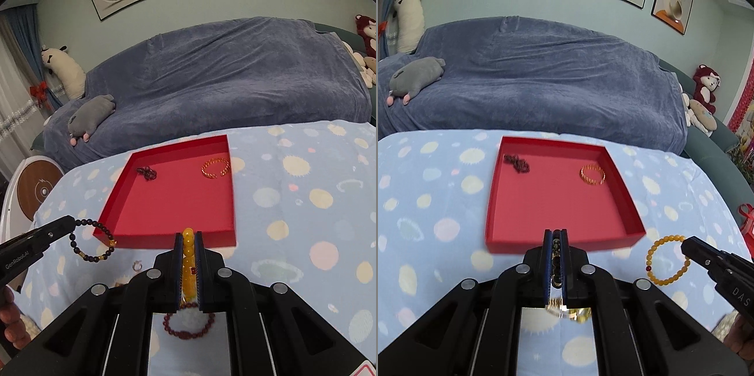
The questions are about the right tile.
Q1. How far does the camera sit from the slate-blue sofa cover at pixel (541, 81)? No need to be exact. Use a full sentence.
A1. The distance between the lens and the slate-blue sofa cover at pixel (541, 81) is 38in.

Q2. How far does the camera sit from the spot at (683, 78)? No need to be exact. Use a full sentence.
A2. The distance between the lens and the spot at (683, 78) is 55in.

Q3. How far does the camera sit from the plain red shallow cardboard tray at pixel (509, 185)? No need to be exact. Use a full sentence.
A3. The distance between the lens and the plain red shallow cardboard tray at pixel (509, 185) is 13in.

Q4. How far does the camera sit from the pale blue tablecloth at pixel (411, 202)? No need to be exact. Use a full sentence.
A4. The distance between the lens and the pale blue tablecloth at pixel (411, 202) is 9in.

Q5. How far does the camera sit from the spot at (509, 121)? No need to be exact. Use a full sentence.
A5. The distance between the lens and the spot at (509, 121) is 31in.

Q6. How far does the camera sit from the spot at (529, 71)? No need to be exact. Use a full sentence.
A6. The distance between the lens and the spot at (529, 71) is 38in.

